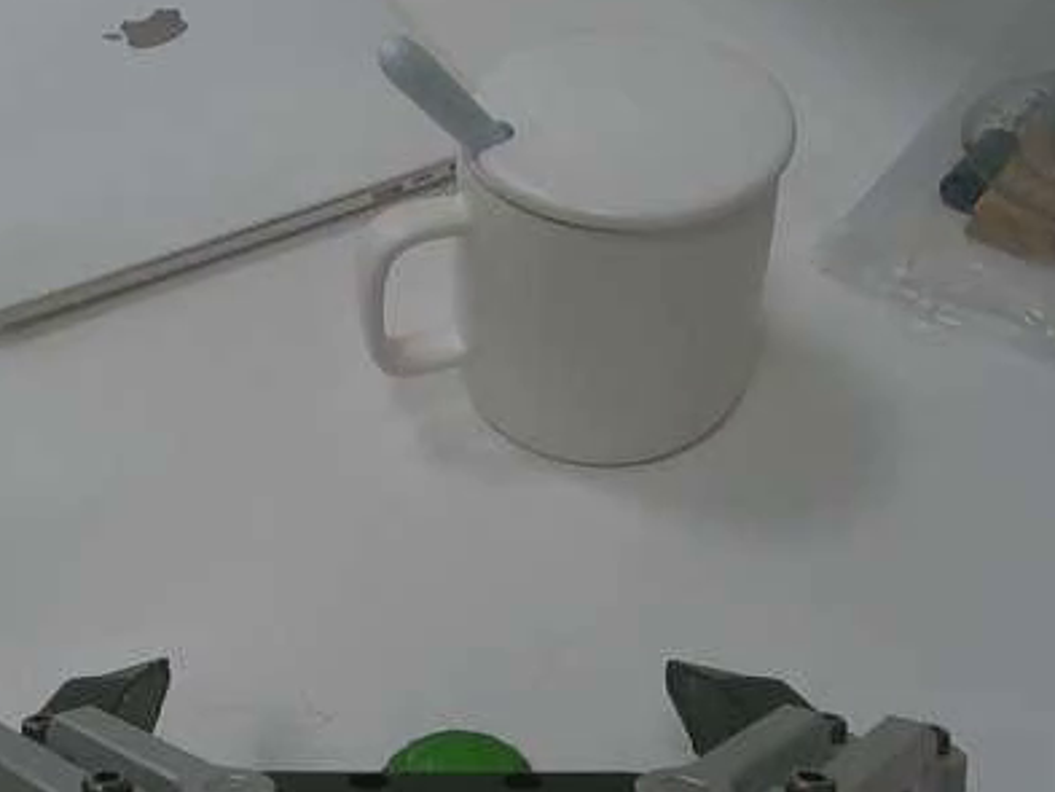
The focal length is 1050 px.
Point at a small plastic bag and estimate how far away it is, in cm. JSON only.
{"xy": [1010, 216], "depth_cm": 34.9}
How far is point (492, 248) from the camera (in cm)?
27.5
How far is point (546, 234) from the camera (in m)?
0.26
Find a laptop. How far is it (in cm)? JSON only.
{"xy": [151, 89], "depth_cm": 44.8}
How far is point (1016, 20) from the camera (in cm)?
43.9
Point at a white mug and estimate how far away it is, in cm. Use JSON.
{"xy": [610, 232], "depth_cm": 25.3}
